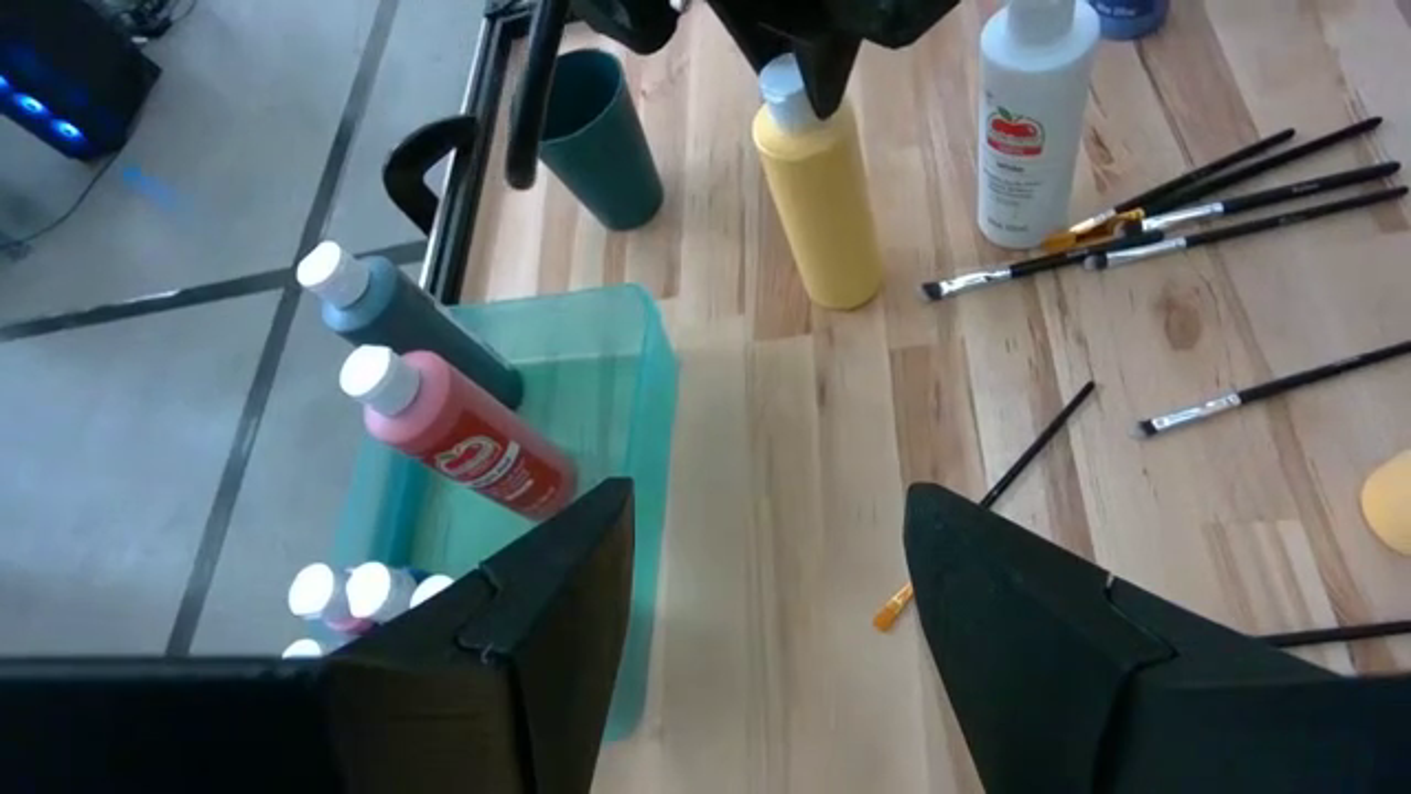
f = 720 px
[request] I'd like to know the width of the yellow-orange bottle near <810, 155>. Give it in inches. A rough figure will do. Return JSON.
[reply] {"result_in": 2}
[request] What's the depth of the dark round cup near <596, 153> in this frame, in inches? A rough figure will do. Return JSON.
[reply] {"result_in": 18}
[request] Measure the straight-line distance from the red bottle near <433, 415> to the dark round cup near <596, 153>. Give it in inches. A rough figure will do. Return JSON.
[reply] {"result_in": 8}
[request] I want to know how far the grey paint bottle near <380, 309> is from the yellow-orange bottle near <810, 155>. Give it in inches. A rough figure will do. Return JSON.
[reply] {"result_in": 9}
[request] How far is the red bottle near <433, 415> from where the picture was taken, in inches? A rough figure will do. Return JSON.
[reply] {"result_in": 13}
